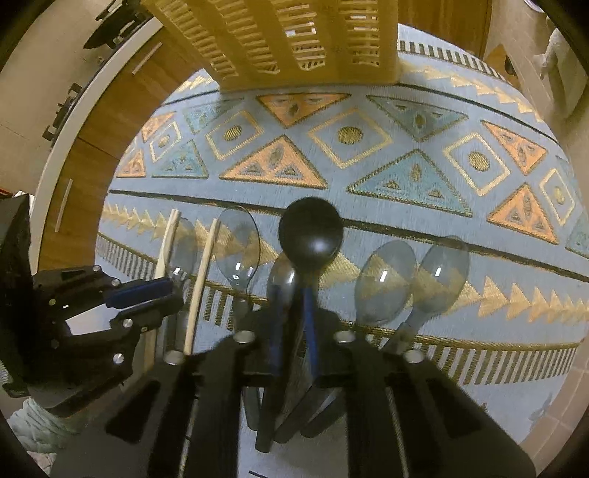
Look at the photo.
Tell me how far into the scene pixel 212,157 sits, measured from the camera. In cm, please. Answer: 18.4 cm.
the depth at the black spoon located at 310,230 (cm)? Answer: 12.9 cm.
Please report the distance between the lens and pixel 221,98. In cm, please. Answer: 20.0 cm.
